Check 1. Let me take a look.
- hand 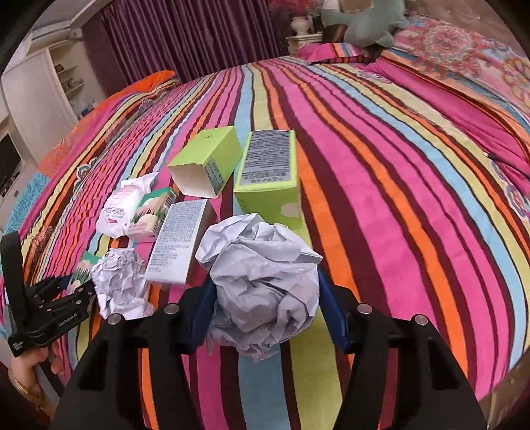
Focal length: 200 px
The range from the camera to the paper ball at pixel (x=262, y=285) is 8.5 centimetres.
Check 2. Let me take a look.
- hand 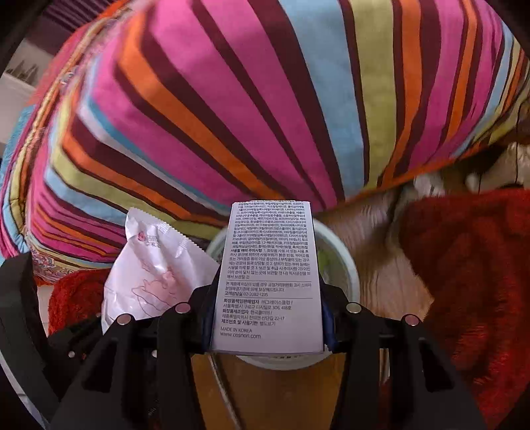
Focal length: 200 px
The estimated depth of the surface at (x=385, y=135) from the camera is 15.7 centimetres.
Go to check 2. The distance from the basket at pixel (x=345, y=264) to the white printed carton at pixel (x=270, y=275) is 18.4 centimetres.
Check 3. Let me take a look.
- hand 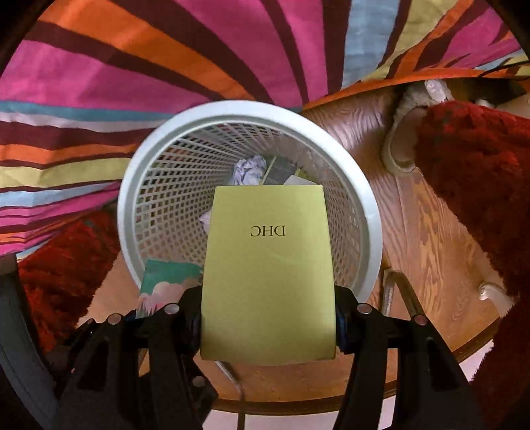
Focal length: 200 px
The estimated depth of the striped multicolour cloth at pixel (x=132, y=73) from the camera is 5.8 centimetres.
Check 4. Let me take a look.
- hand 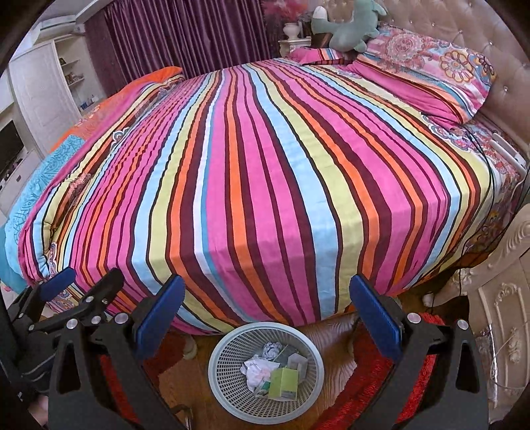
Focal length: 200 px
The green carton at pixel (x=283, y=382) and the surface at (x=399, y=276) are 34.8 centimetres apart.
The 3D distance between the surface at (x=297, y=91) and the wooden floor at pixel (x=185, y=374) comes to 101.1 centimetres.
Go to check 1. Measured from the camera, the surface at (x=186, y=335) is 6.2 centimetres away.
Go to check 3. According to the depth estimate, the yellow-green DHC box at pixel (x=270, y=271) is 7.9 centimetres from the camera.
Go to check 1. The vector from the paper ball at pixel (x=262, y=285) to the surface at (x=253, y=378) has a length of 8.5 centimetres.
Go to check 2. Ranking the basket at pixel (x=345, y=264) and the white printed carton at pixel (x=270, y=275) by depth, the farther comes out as the basket.
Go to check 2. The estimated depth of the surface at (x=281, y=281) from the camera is 8.9 centimetres.
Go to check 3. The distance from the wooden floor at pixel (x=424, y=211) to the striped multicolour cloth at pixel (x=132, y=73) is 46.6 centimetres.
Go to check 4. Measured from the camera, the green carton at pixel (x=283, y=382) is 35.5 centimetres away.
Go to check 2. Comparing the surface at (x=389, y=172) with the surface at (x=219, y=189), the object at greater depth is the surface at (x=389, y=172).
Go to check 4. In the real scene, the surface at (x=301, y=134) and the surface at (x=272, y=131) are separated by 6.2 centimetres, point to point.
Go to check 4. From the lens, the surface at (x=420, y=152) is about 28.3 centimetres away.
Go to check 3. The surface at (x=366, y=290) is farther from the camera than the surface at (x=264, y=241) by 5.9 centimetres.
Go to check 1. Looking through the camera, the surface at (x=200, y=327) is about 7.3 centimetres away.
